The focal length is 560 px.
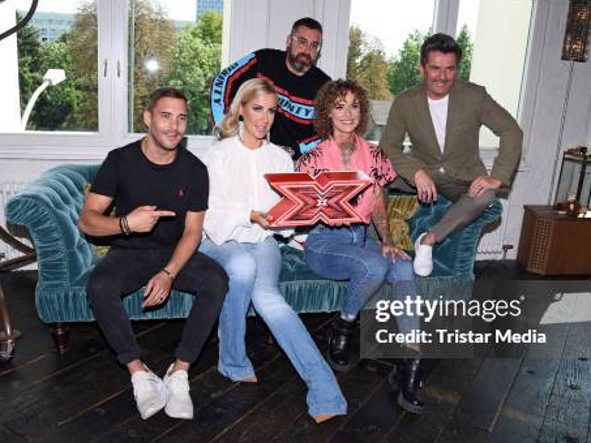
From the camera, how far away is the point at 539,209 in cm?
452

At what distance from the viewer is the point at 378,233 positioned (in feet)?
9.40

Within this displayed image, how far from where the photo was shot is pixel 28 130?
3.77 m

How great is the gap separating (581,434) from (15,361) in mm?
2517

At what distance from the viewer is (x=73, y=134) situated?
3.77 meters

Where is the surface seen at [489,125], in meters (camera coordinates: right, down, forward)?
(1.10, -0.54, 3.23)

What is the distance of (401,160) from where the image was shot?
3.14m

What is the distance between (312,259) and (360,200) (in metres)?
0.37

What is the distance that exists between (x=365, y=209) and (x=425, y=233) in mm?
428

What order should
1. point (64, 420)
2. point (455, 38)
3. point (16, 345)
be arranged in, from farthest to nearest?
1. point (455, 38)
2. point (16, 345)
3. point (64, 420)

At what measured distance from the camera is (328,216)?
2495mm

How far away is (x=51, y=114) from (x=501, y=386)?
3239mm

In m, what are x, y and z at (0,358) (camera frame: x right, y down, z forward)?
(-1.35, 0.63, 2.55)

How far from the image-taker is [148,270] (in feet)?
8.01

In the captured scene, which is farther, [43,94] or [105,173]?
[43,94]

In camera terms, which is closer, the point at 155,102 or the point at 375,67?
the point at 155,102

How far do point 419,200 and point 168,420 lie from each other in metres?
1.79

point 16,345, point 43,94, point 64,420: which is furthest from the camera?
point 43,94

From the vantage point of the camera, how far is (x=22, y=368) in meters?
2.55

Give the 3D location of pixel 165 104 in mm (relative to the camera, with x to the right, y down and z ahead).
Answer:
(-530, -474, 2290)

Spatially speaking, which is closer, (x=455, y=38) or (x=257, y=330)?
(x=257, y=330)

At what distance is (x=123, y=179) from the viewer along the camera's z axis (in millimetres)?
2344

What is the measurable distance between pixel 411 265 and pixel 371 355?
52cm
